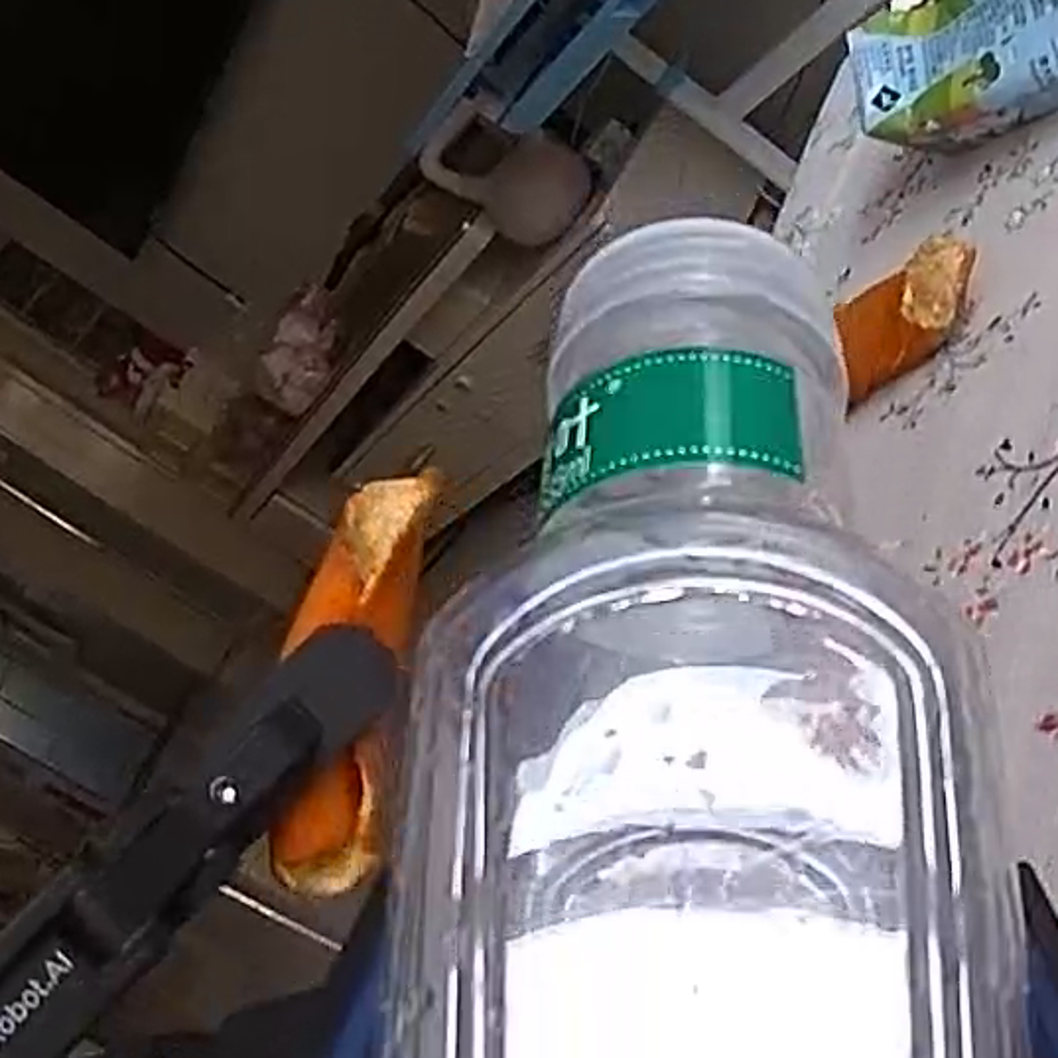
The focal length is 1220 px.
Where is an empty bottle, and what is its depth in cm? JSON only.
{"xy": [700, 954], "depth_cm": 9.1}
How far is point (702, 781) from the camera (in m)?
0.10
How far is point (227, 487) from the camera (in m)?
3.06
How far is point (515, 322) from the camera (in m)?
1.86
